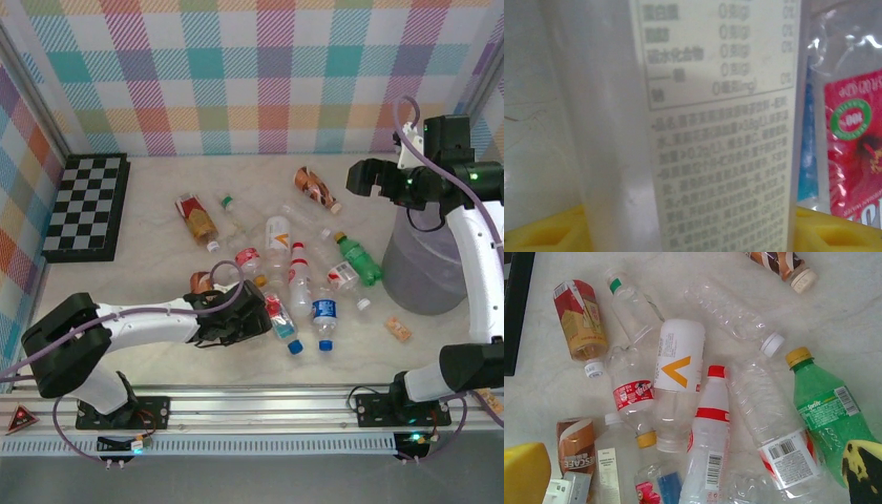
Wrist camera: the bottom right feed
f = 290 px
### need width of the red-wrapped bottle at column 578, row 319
65 millimeters

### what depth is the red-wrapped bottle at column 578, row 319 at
507 millimeters

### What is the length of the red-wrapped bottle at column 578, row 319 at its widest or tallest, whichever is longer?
180 millimeters

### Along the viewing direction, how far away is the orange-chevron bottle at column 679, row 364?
400 millimeters

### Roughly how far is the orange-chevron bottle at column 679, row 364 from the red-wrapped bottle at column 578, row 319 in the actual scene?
220 millimeters

